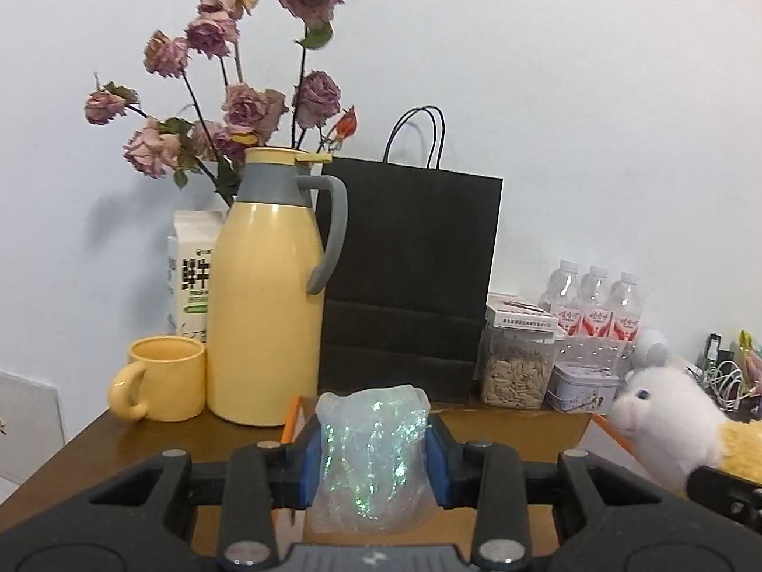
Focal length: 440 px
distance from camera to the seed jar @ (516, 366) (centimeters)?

60.5 cm.

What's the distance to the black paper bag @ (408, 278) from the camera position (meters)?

0.598 m.

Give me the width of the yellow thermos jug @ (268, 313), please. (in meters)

0.131 m.

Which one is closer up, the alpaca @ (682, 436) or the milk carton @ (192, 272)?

The alpaca.

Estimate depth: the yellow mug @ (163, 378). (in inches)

17.2 in.

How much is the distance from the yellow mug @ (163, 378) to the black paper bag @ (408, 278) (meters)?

0.344 m.

